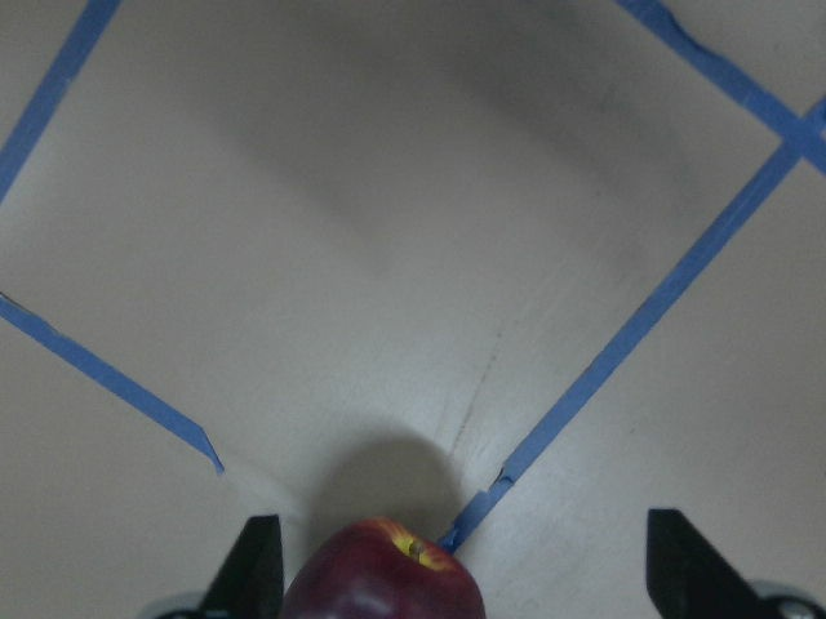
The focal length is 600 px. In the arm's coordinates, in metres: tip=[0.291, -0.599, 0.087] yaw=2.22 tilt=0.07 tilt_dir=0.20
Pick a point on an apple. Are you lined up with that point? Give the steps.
Apple: at (374, 570)
Where the gripper would land: (451, 408)
Error right in the image ≈ -0.029 m
Error up in the image ≈ -0.047 m
Image right, in the arm's axes = (cos(yaw), sin(yaw)) = (cos(2.22), sin(2.22)) = (-0.605, 0.797)
Image up, in the arm's axes = (-sin(yaw), cos(yaw)) = (-0.797, -0.605)
Move = error right × image right + error up × image up = -0.029 × (-0.605, 0.797) + (-0.047) × (-0.797, -0.605) = (0.055, 0.005) m
Goal = tip + move = (0.291, -0.599) + (0.055, 0.005) = (0.346, -0.594) m
Length of the move = √(0.055² + 0.005²) = 0.055 m
Lined up (within 0.02 m)? 0.055 ≥ 0.02, so no
